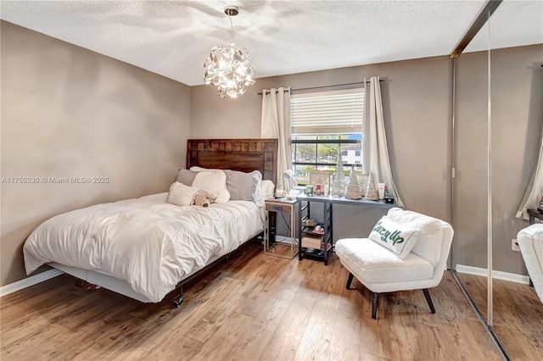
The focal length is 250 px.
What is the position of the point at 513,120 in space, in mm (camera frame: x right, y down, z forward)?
(1870, -462, 1929)

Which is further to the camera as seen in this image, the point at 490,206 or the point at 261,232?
the point at 261,232

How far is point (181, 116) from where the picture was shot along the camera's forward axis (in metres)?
4.27

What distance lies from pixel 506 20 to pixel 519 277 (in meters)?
1.93

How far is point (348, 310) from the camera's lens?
2129mm

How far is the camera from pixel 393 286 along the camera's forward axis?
2043mm

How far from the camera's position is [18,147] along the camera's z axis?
7.90 ft

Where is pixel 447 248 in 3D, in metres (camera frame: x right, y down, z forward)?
(1.43, 0.56, 2.03)

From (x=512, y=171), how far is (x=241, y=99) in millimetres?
3354

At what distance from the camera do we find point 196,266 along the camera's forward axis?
218cm

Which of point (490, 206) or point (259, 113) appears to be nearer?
point (490, 206)

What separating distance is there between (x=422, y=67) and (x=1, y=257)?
16.0 feet

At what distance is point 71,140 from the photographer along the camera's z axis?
2.80 m

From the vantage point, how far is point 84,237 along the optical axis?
6.84 feet

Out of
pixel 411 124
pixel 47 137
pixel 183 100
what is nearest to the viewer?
pixel 47 137

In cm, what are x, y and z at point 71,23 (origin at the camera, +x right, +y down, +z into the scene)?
(-186, -146, 232)

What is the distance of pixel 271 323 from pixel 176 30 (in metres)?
2.76

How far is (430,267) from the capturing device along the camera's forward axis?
80.1 inches

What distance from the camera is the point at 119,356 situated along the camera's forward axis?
5.37 ft

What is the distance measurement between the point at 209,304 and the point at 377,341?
1368 mm

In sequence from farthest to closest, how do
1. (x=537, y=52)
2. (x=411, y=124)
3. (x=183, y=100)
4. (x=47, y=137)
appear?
(x=183, y=100) → (x=411, y=124) → (x=47, y=137) → (x=537, y=52)

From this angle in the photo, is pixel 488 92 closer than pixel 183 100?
Yes

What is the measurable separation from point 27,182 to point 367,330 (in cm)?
340
